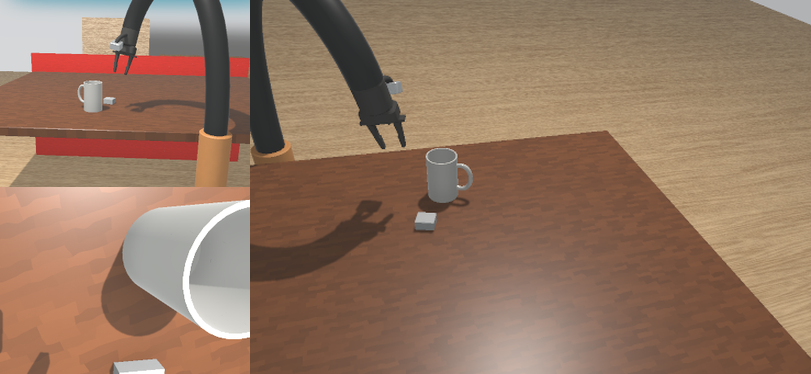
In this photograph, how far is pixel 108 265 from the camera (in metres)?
0.240

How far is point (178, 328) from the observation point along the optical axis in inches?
10.61

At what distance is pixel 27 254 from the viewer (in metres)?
0.221

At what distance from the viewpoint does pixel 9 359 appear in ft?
0.760

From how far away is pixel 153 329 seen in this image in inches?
10.34

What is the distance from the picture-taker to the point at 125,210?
0.773ft

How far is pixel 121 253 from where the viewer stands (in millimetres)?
241

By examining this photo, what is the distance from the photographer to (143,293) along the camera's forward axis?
253 mm

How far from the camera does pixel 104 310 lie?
0.246m
